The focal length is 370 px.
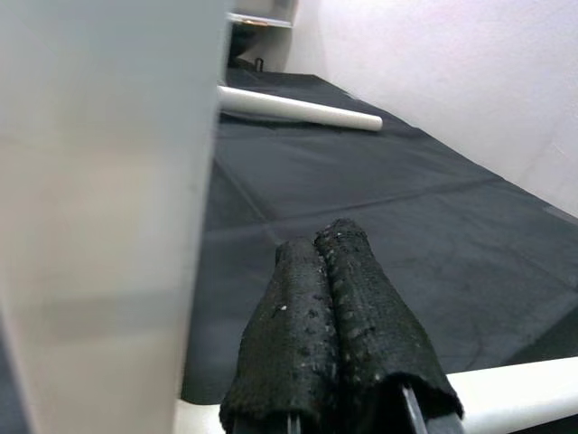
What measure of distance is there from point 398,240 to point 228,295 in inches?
7.60

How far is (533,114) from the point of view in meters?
0.625

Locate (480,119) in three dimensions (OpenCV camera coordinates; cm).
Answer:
(35.9, -18.3, 69.2)

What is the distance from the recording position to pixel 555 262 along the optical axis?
397 millimetres

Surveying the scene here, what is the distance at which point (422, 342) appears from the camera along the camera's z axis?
0.061m

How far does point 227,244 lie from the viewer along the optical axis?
0.318m

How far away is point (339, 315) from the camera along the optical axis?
65 millimetres

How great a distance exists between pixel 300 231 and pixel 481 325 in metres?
0.174

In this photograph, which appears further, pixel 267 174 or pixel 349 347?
pixel 267 174

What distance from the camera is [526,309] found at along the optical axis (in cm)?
31.6

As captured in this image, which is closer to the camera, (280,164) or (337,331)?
(337,331)

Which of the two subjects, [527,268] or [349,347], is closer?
[349,347]

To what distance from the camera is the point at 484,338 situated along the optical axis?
277 mm

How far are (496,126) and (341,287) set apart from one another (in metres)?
0.730

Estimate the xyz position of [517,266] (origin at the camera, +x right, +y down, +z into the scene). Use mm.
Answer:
(232, 51, 375)

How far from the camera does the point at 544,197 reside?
632mm

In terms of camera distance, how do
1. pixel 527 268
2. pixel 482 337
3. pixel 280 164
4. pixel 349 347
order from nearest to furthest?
pixel 349 347 → pixel 482 337 → pixel 527 268 → pixel 280 164

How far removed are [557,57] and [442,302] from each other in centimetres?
52.9

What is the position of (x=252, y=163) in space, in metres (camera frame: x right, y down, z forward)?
(-0.050, -0.068, 0.467)

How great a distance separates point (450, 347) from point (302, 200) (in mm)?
212

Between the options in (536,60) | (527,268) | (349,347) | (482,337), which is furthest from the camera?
(536,60)

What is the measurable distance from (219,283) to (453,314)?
188 millimetres

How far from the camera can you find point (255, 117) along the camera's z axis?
2.002 feet
